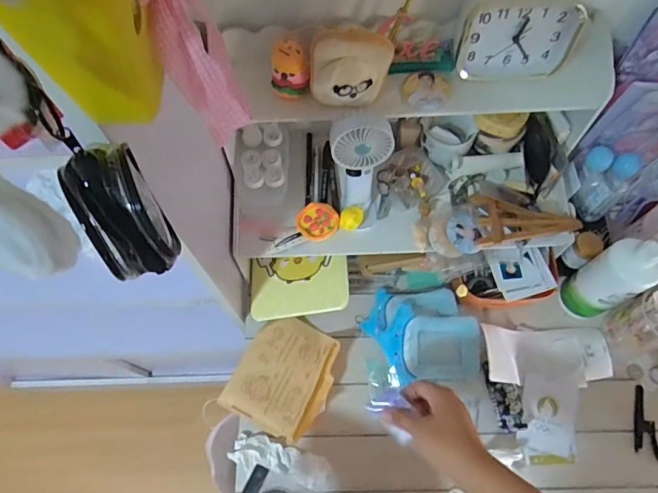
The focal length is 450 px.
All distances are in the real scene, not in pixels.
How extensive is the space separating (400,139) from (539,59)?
0.20m

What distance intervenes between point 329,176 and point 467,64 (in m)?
0.23

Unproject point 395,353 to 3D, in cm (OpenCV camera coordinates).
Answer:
(9.4, 15.3, 64.9)

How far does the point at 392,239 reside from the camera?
2.043 ft

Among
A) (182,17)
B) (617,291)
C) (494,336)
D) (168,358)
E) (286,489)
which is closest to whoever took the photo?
(182,17)

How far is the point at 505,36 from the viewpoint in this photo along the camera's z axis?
524mm

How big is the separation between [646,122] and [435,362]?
0.42 metres

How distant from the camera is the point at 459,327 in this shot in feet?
2.17

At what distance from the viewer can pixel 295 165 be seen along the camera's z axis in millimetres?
668

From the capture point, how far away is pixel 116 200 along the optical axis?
22.6 cm

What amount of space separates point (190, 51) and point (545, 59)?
469 mm

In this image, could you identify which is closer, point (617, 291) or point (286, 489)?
point (286, 489)

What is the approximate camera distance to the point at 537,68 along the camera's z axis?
0.56 m

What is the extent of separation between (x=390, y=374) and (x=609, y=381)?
32.0 centimetres

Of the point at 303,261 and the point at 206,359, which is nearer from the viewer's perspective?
the point at 303,261

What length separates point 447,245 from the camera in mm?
598

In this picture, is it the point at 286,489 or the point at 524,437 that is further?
the point at 524,437

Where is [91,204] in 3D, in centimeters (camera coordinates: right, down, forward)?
(-11.8, -2.1, 22.6)

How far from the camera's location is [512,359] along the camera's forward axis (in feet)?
2.12

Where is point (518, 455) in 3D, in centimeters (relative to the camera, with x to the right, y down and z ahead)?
(24.8, 27.2, 59.3)

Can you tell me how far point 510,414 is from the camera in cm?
60.0

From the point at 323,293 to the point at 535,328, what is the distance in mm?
322

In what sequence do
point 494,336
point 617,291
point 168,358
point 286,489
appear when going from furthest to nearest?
point 168,358 → point 494,336 → point 617,291 → point 286,489
